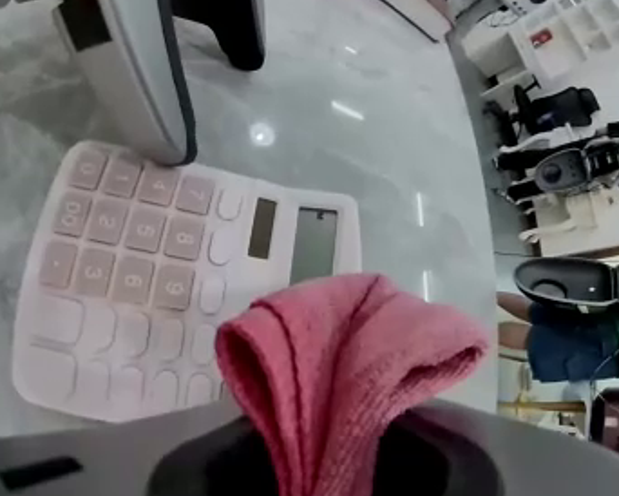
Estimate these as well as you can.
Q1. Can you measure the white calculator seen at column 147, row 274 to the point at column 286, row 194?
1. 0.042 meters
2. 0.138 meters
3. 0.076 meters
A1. 3.

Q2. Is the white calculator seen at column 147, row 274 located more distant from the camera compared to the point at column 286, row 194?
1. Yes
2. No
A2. 2.

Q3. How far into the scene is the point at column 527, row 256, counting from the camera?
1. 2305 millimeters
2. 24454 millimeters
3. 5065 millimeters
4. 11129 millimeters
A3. 1.

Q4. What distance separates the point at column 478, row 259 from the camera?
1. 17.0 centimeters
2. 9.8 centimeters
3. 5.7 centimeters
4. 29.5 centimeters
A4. 4.

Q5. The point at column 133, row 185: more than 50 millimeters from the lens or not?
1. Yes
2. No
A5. 1.

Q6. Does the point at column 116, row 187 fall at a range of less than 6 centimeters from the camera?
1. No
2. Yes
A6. 1.

